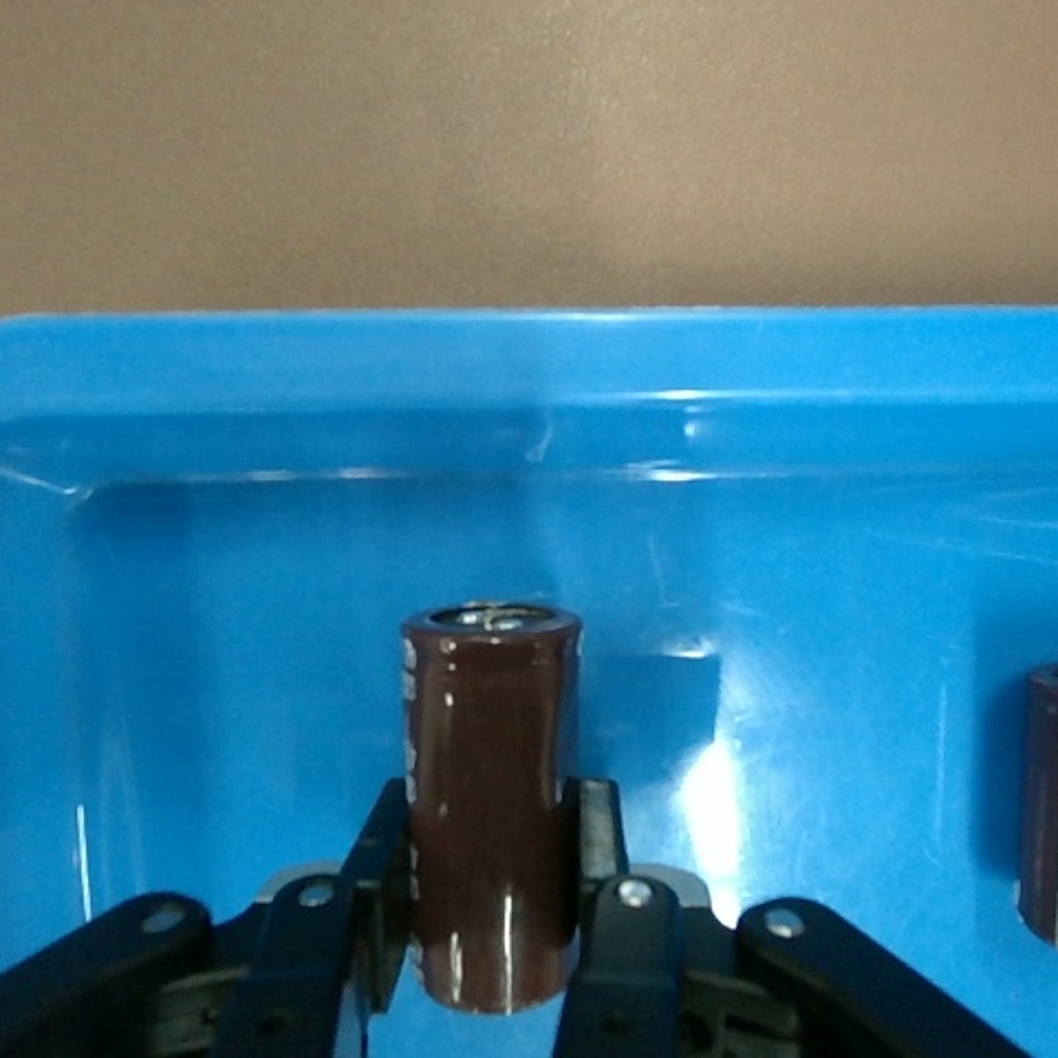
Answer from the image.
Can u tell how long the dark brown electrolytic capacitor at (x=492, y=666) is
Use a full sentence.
From one end to the other, the dark brown electrolytic capacitor at (x=492, y=666) is roughly 0.062 m.
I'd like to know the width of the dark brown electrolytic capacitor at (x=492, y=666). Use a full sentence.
The width across the dark brown electrolytic capacitor at (x=492, y=666) works out to 0.024 m.
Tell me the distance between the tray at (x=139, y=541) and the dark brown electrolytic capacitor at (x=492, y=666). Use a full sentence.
The straight-line distance between the tray at (x=139, y=541) and the dark brown electrolytic capacitor at (x=492, y=666) is 0.072 m.
